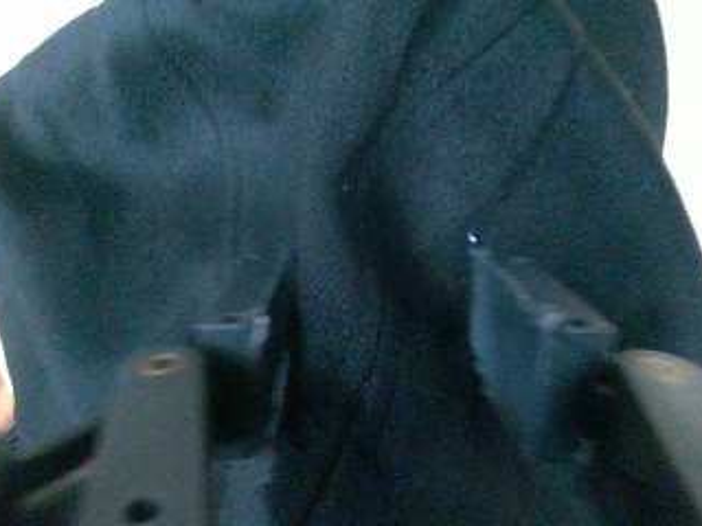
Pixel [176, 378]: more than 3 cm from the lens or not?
Yep.

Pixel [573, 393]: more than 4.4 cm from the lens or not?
Yep.

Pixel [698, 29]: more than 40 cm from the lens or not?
Nope.

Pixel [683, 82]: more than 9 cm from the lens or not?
Yep.

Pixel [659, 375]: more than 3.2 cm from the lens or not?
Yep.

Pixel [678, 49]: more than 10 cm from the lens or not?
Yep.

